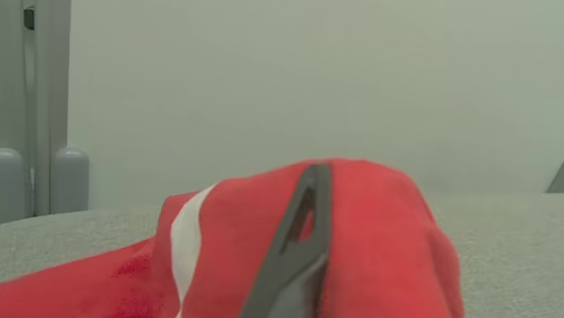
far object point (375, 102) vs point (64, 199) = Point (375, 102)
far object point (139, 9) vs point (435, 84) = Point (435, 84)
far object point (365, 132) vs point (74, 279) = Point (365, 132)
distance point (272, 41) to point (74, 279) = 41.4 cm
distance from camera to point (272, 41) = 59.2 cm
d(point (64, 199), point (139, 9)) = 24.1 cm
